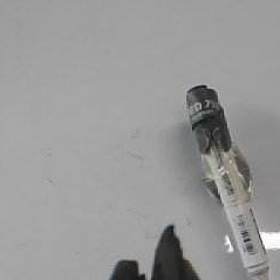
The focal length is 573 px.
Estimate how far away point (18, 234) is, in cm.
36.2
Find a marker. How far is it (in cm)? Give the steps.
Position in the image: (231, 190)
Endpoints: (189, 89), (269, 269)
Apparent span = √((269 − 189)² + (269 − 89)²) = 197 px
True span ≈ 11.6 cm
Distance from the camera = focal length × true span / apparent span = 573 × 11.6 / 197 = 33.7 cm
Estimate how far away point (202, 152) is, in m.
0.343
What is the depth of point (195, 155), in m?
0.366
